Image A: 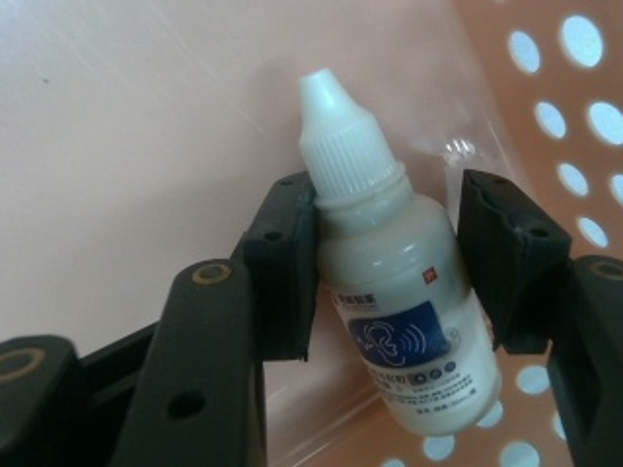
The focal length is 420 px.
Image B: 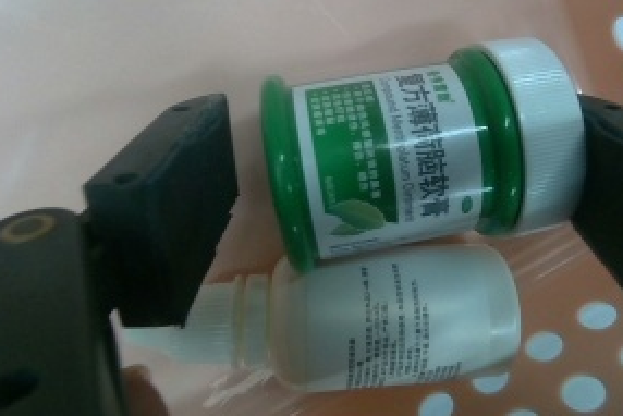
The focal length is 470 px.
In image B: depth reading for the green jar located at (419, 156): 81mm
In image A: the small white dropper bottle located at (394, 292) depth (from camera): 86mm
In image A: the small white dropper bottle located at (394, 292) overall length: 85mm
